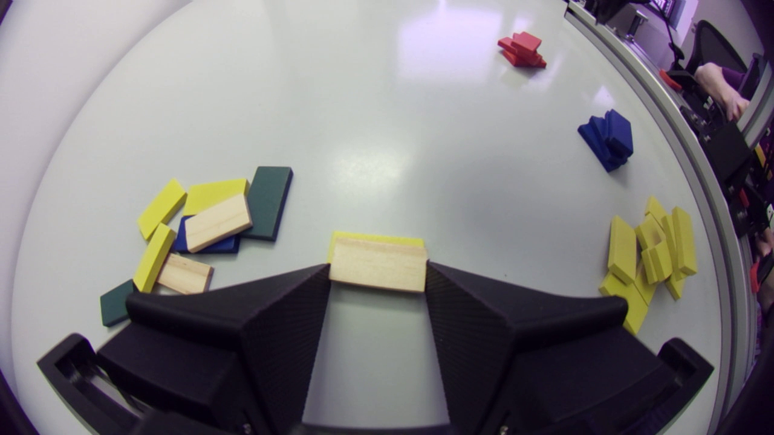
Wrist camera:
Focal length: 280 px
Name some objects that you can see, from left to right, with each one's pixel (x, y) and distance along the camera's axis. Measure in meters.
1. yellow wooden block: [156, 252]; 0.114 m
2. yellow wooden block: [161, 209]; 0.133 m
3. yellow wooden block: [201, 197]; 0.136 m
4. blue block: [230, 244]; 0.122 m
5. dark green block: [266, 196]; 0.136 m
6. blue block: [600, 150]; 0.147 m

